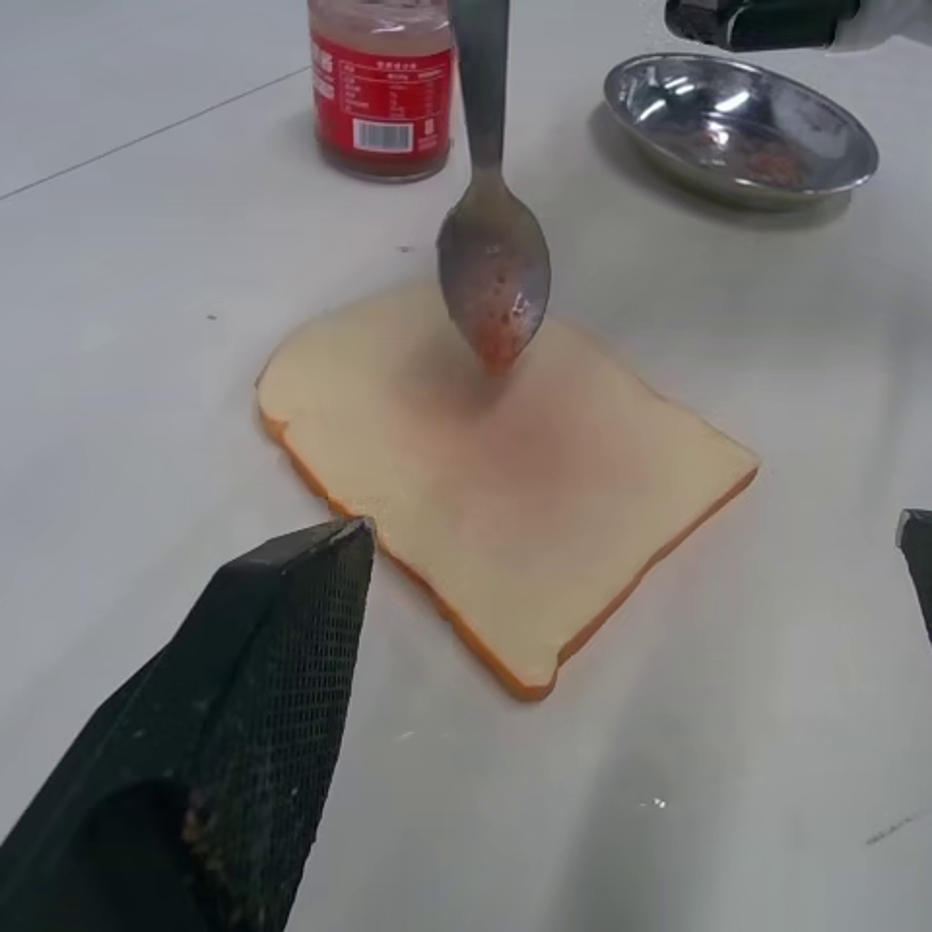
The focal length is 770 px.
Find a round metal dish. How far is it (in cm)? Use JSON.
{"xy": [734, 131], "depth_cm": 40.8}
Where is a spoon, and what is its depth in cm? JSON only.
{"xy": [492, 243], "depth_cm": 20.3}
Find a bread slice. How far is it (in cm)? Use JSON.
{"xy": [527, 494], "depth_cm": 22.4}
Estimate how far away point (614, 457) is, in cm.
23.9
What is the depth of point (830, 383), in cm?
29.1
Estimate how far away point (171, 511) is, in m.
0.20
